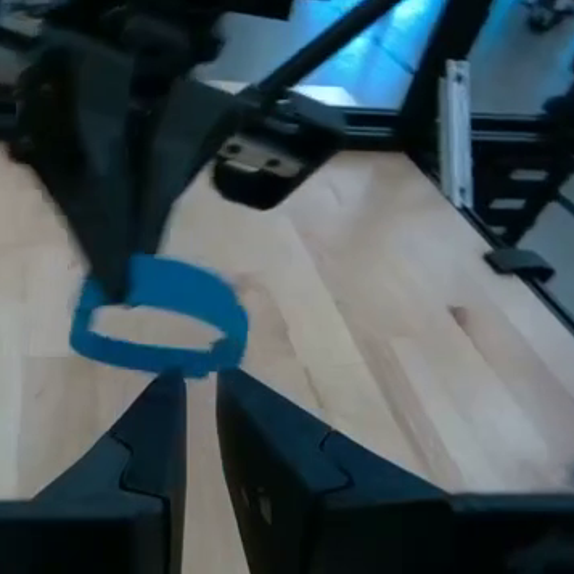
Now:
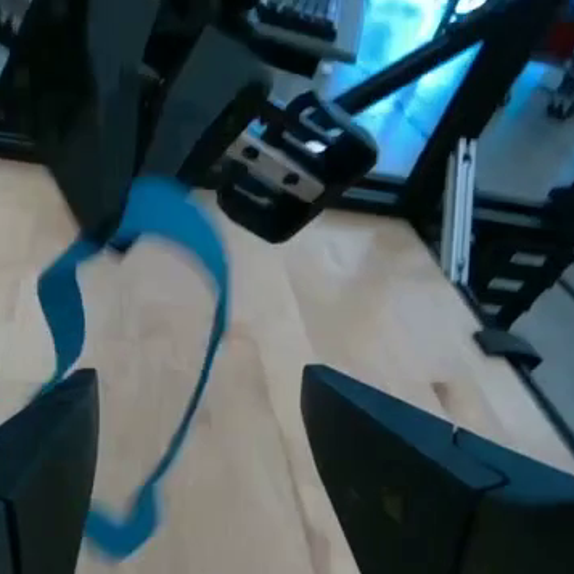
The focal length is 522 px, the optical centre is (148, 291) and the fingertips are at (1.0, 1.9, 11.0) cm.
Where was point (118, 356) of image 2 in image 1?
[135, 321]
